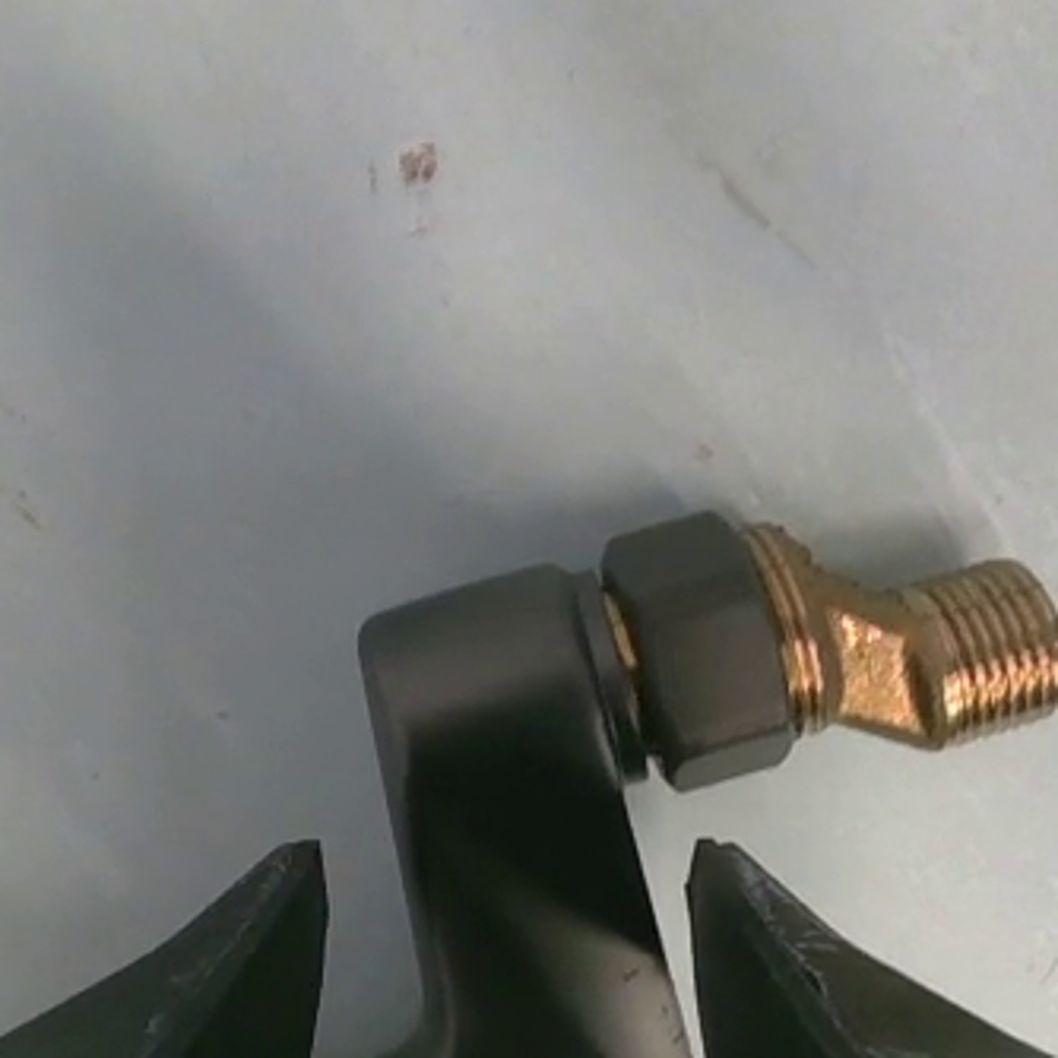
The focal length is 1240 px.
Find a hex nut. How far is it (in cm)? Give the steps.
Pixel: (685, 587)
Edge pixels: (670, 524), (736, 775)
Span in pixels = sqrt((736 - 670)^2 + (775 - 524)^2) = 260 px
Physical span ≈ 2.9 cm
Distance from the camera = focal length * physical span / span in pixels = 1240 * 2.9 / 260 = 13.8 cm
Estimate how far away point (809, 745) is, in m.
0.167
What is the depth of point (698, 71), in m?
0.134
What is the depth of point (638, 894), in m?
0.142
